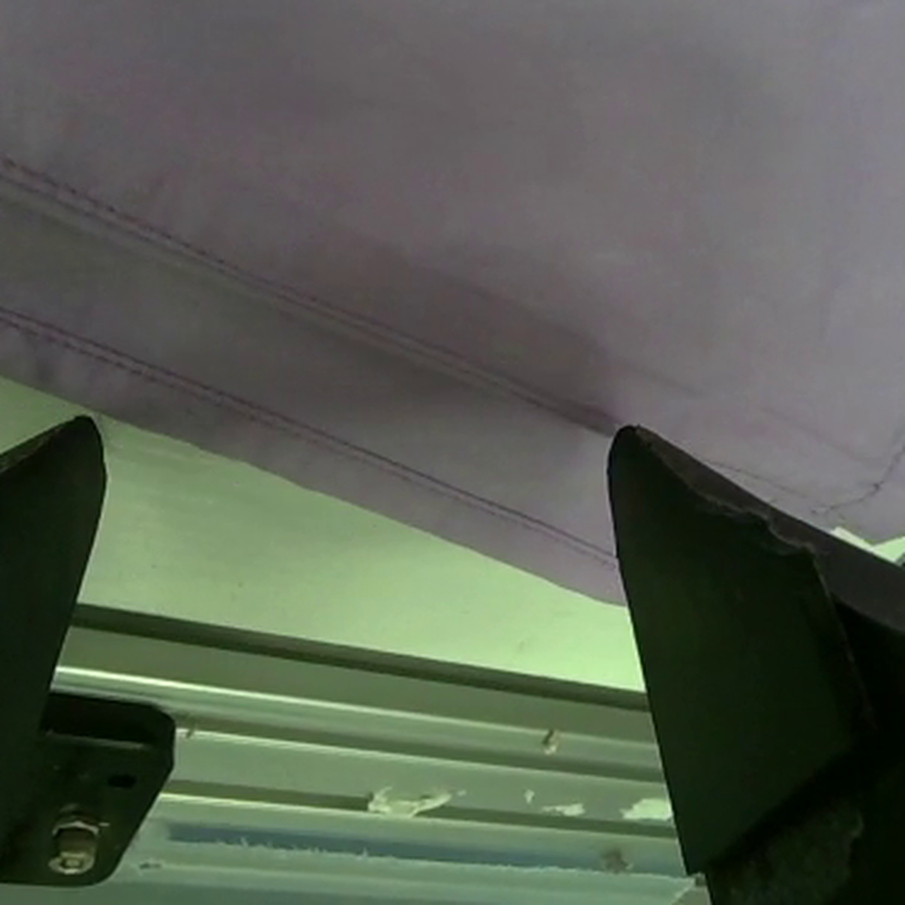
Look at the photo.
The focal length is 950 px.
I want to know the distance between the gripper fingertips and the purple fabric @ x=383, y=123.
roughly 2.0 in
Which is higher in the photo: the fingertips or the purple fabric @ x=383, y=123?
the purple fabric @ x=383, y=123
